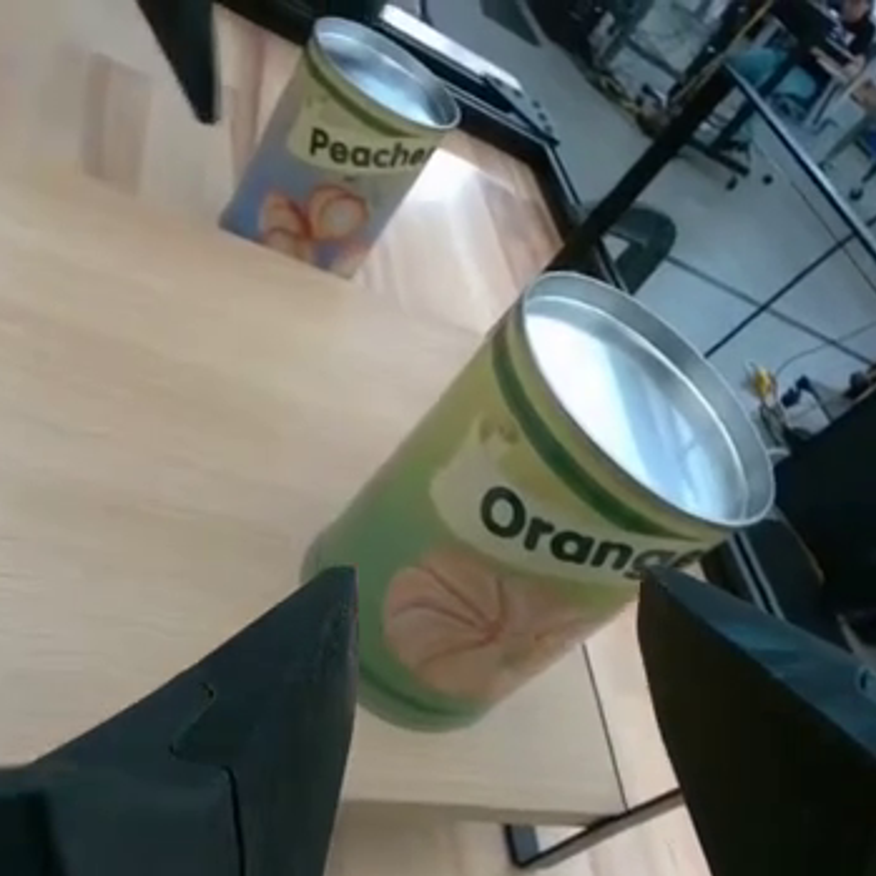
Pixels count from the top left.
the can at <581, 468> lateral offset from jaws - 1.6 cm right
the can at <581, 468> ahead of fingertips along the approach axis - 4.4 cm
